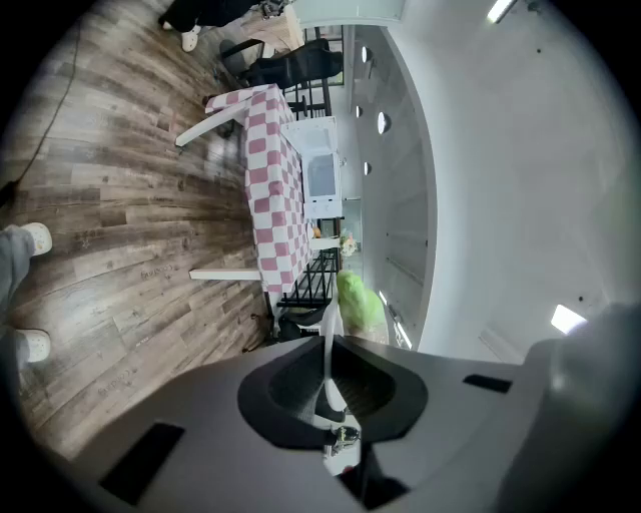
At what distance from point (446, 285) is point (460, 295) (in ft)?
1.06

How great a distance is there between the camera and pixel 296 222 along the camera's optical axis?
847mm

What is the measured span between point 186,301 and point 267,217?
806 millimetres

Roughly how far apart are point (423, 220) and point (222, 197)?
157.32 inches

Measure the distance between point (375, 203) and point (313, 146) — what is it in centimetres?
544.0

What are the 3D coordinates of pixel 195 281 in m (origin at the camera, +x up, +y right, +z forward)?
(-0.157, -0.887, 0.870)

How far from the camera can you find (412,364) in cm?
5.6

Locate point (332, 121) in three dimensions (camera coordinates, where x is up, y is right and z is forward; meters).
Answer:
(0.593, 0.041, 0.520)

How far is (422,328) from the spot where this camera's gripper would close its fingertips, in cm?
245.9

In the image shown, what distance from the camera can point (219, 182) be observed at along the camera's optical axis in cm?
108.5

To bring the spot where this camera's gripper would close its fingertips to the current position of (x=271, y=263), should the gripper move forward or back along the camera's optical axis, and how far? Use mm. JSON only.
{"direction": "forward", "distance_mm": 582}

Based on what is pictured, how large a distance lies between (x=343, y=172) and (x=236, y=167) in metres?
5.33

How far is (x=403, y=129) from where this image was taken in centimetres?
309.6

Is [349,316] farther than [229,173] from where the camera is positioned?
No

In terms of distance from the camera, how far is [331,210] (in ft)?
3.05

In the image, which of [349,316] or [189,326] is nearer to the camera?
[349,316]

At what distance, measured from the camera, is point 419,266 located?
3607 millimetres

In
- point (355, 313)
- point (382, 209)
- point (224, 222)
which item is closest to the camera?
point (355, 313)

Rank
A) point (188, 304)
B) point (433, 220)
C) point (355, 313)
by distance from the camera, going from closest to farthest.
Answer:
point (355, 313)
point (188, 304)
point (433, 220)

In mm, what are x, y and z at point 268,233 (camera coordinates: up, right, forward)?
(112, -244, 659)

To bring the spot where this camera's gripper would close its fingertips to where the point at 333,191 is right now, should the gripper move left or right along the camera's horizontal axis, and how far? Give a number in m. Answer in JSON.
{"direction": "right", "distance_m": 0.060}

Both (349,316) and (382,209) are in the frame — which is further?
(382,209)

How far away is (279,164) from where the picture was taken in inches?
23.25

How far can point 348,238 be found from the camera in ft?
3.70

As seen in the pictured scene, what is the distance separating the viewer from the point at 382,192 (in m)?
5.36

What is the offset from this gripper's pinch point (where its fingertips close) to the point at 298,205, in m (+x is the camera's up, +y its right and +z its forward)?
(0.375, -0.152, 0.775)

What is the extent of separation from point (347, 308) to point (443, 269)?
6.990ft
